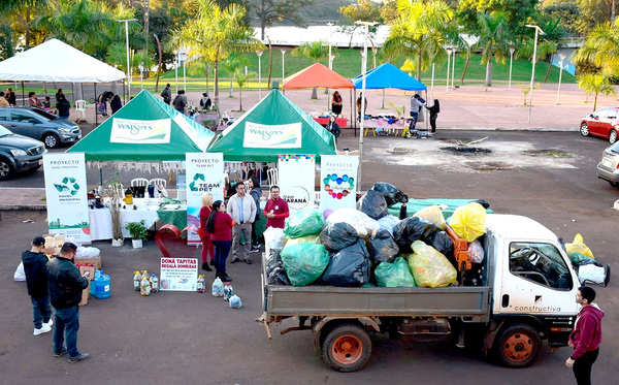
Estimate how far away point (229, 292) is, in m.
9.711
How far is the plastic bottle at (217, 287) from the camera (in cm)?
985.9
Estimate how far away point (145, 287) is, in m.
9.758
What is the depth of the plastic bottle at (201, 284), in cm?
1001.6
